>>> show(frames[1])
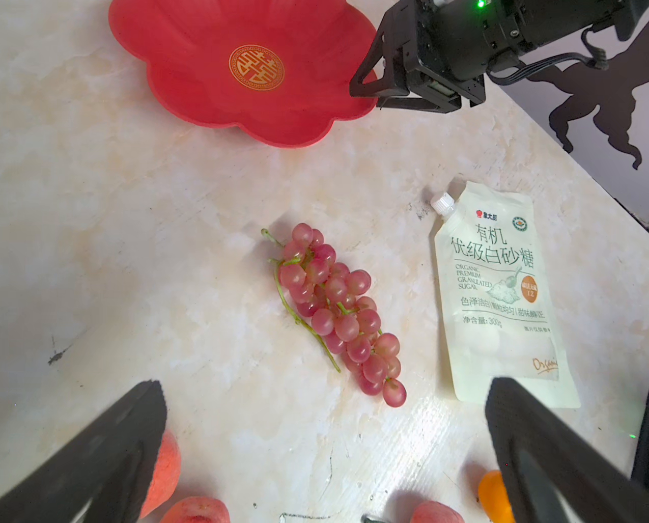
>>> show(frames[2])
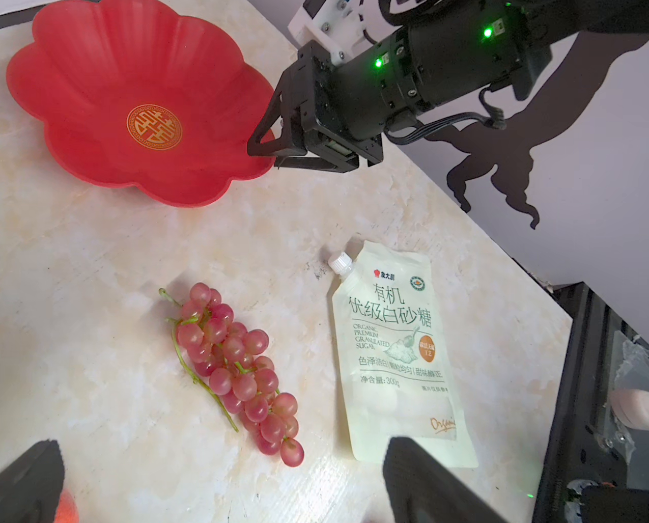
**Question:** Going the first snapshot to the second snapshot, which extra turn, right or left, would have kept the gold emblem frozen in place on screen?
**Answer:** left

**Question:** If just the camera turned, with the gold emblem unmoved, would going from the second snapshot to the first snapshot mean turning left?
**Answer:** yes

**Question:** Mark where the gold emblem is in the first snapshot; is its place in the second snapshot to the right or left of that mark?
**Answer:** left

